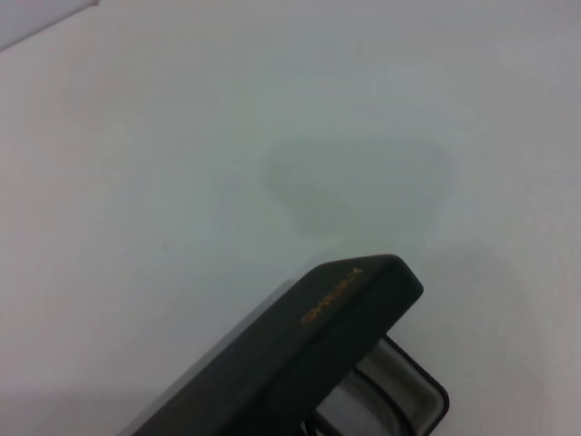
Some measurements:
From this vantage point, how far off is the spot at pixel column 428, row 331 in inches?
10.2
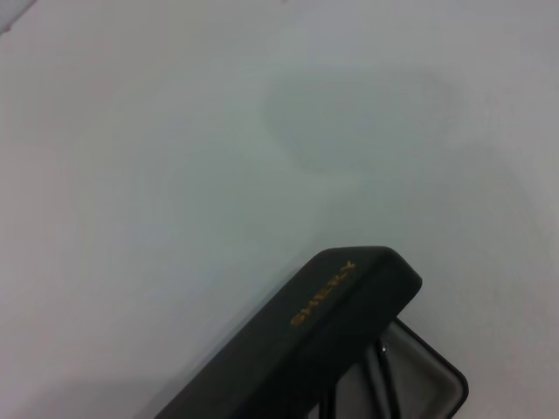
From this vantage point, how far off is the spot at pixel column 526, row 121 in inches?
10.7
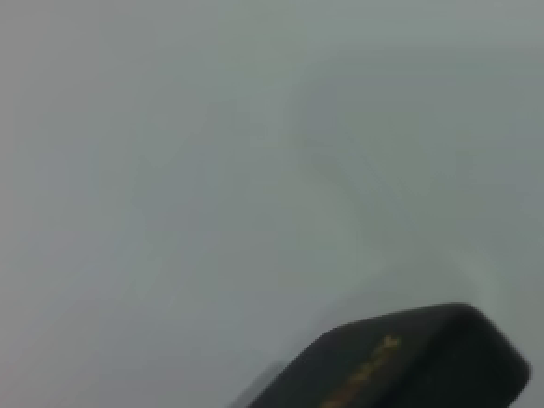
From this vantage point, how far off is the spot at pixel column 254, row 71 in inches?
11.5
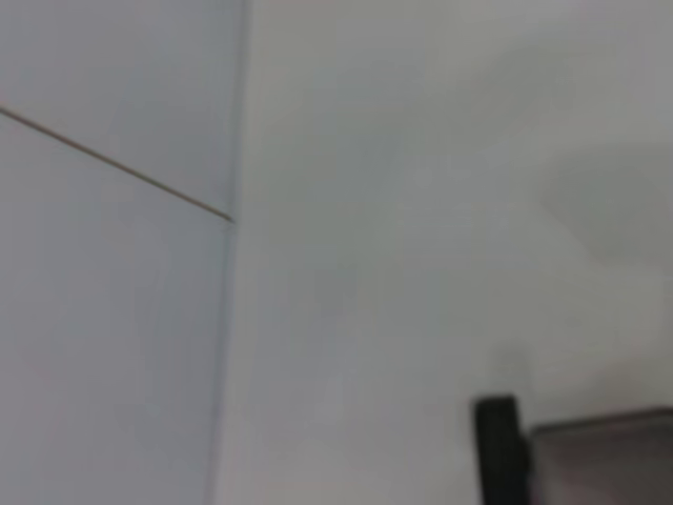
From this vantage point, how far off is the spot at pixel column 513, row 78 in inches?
15.6
